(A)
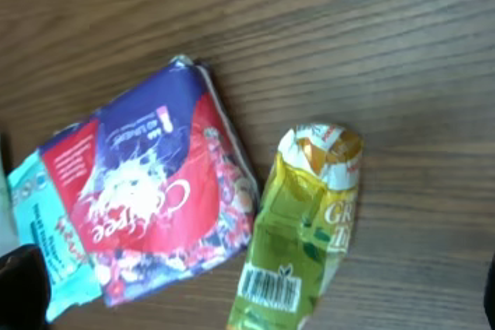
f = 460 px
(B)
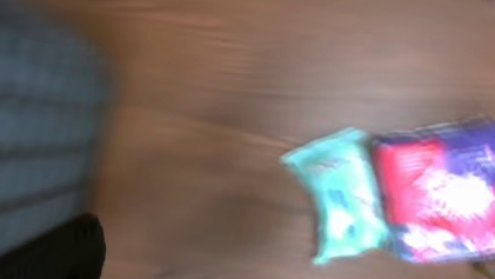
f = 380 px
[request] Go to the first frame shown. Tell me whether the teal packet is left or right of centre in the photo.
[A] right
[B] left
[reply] B
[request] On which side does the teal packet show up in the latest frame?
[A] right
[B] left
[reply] A
